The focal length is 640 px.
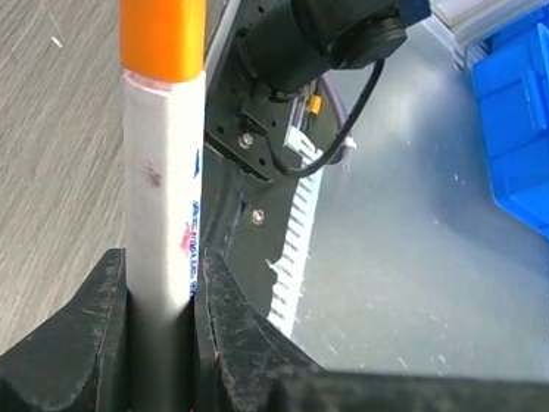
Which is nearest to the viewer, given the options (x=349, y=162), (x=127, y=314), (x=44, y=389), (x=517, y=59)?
(x=44, y=389)

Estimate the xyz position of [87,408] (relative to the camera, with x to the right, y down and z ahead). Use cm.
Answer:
(-2.0, 2.2, 6.7)

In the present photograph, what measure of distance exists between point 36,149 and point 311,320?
22.0 centimetres

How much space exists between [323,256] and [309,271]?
2.2cm

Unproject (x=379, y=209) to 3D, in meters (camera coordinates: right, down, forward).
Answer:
(0.084, 0.003, 0.555)

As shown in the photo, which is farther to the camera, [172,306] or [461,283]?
[461,283]

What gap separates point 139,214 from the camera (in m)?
0.100

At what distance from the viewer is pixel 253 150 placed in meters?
0.456

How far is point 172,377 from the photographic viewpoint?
11.2cm

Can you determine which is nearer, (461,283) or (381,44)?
(381,44)

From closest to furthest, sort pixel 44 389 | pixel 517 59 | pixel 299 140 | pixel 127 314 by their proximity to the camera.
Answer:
1. pixel 44 389
2. pixel 127 314
3. pixel 299 140
4. pixel 517 59

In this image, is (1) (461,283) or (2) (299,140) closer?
(2) (299,140)

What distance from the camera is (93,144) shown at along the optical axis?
371 millimetres

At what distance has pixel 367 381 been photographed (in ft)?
0.117

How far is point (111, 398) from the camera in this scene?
3.50 inches

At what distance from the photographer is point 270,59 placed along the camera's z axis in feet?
1.531

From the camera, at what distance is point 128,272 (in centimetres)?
10.6

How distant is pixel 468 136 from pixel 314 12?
0.348 m

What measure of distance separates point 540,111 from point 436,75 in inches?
4.26

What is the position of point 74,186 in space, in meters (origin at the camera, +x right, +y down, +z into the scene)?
(-0.114, -0.011, 0.352)

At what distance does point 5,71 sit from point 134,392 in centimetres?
28.6

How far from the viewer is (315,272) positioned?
0.470m

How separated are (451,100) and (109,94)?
44.0 centimetres
